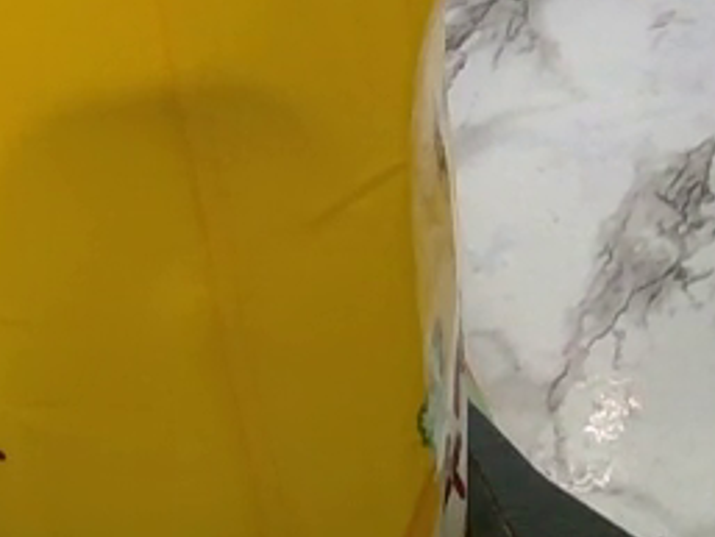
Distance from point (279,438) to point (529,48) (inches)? Around 16.0 inches.
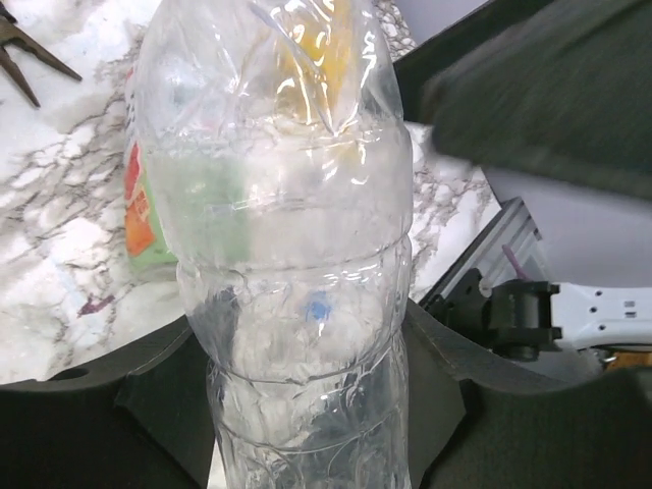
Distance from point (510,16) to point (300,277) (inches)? Around 4.3 inches.
